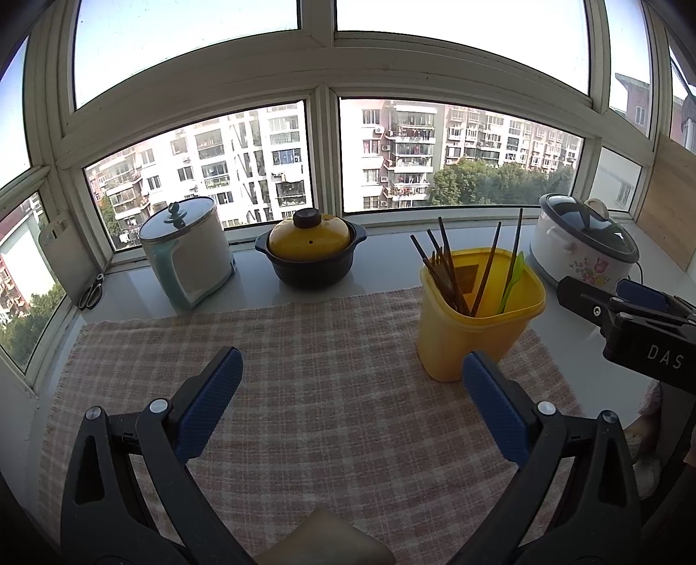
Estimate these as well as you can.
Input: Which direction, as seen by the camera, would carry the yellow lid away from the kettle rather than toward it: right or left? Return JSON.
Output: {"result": "right"}
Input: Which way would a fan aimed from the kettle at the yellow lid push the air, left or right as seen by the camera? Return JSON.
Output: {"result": "right"}
